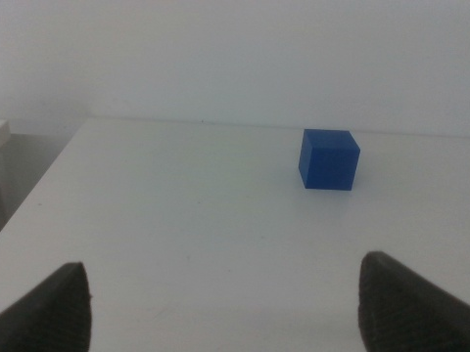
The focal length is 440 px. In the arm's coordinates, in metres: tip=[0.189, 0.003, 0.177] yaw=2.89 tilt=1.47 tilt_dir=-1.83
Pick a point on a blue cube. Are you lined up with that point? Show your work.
Blue cube: at (330, 150)
Where the gripper would land if it went straight down: below the picture
Offset right in the picture ≈ 0.123 m
Offset up in the picture ≈ 0.327 m
Picture right, in the arm's axes = (cos(yaw), sin(yaw)) = (cos(2.89), sin(2.89)) = (-0.969, 0.249)
Picture up, in the arm's axes = (-sin(yaw), cos(yaw)) = (-0.249, -0.969)
Move = offset right × picture right + offset up × picture up = 0.123 × (-0.969, 0.249) + 0.327 × (-0.249, -0.969) = (-0.201, -0.286) m
Target = tip + move = (0.189, 0.003) + (-0.201, -0.286) = (-0.012, -0.283) m
Length of the move = √((-0.201)² + (-0.286)²) = 0.350 m
Lined up (within 0.02 m)? 0.350 ≥ 0.02, so no
